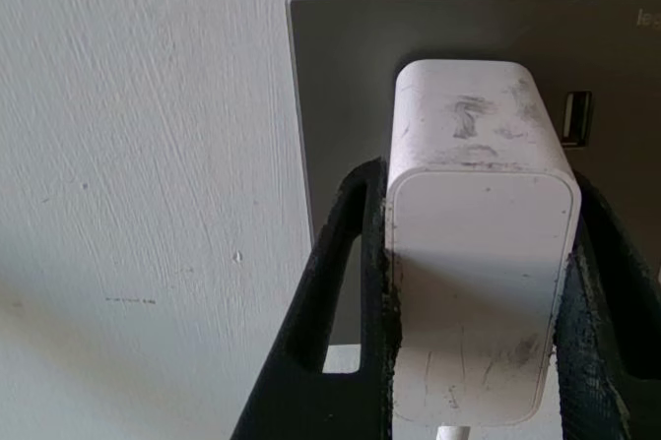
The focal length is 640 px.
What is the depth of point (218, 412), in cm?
19.0
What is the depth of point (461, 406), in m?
0.120
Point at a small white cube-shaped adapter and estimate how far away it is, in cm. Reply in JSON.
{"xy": [482, 242], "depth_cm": 10.1}
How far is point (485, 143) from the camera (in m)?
0.101
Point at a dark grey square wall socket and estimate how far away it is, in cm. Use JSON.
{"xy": [503, 34], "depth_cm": 12.9}
